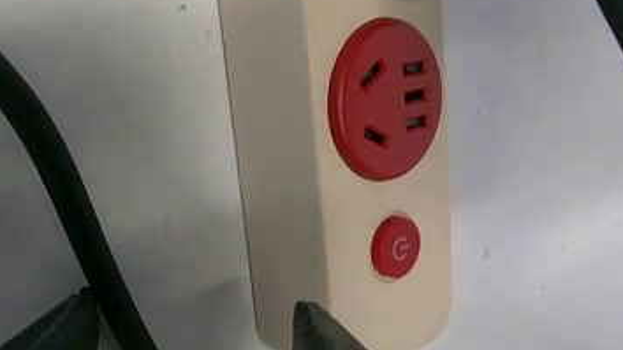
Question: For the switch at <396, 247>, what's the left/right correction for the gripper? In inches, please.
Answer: Something like 1.9 inches to the right.

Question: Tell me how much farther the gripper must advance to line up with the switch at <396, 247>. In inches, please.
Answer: About 0.9 inches along the axis.

